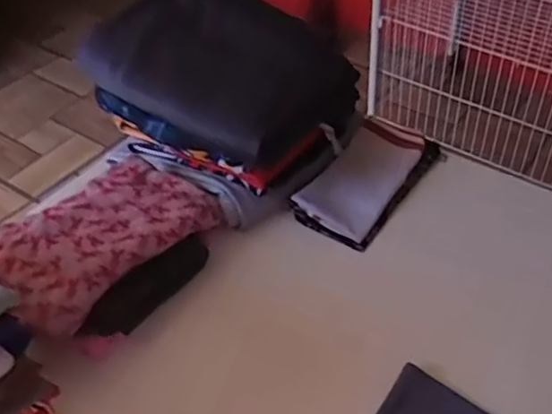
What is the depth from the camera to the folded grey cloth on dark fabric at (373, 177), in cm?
79.9
